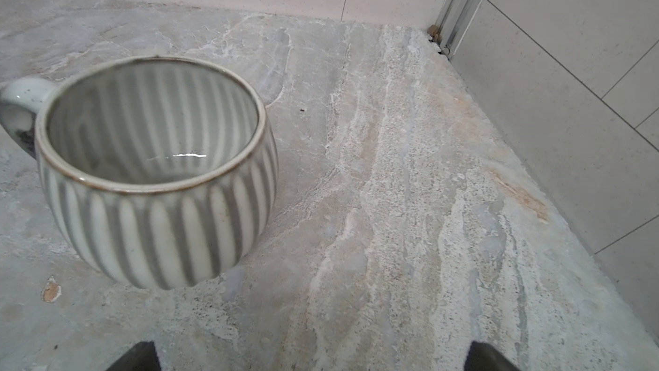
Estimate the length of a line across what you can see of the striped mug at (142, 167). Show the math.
Physical span ≈ 10.2 cm
Endpoints: (122, 59), (166, 289)
Apparent span = √((166 - 122)² + (289 - 59)²) = 234 px
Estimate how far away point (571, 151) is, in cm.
30.9
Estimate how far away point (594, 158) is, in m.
0.289
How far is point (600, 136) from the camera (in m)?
0.285
